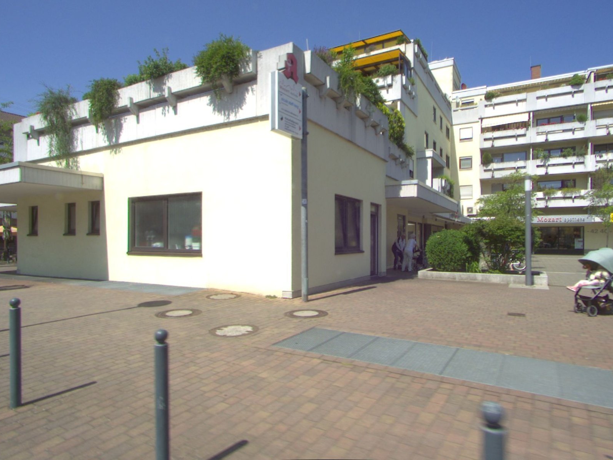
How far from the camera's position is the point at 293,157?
26.9 feet

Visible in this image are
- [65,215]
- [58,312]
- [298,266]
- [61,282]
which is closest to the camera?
[58,312]

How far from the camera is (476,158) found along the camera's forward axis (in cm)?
3527

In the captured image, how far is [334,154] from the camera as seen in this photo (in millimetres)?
9868

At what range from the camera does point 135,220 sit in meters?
11.0

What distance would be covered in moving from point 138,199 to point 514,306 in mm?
9928

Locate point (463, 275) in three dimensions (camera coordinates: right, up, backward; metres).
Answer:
(5.03, -1.41, -11.76)

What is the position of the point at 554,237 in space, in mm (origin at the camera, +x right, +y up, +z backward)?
(25574, -773, -37395)

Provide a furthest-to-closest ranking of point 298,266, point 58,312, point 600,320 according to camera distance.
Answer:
1. point 298,266
2. point 58,312
3. point 600,320

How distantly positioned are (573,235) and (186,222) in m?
34.2

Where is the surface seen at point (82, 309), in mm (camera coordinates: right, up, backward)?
(-4157, -1433, -7228)

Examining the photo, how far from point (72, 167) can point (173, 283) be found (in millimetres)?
5786

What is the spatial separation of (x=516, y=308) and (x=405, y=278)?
5.74 metres

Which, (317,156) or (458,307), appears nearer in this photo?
(458,307)

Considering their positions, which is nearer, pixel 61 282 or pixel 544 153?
pixel 61 282

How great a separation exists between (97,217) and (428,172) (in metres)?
19.9

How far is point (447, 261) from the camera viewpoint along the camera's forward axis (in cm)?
1206

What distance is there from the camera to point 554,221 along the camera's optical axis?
30.0m

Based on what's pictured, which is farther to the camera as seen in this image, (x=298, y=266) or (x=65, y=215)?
(x=65, y=215)

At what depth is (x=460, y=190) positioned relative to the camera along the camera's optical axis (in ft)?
118

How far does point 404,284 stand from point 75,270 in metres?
10.4

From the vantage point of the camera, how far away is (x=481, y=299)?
26.0 feet

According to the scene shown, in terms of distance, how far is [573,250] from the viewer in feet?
102
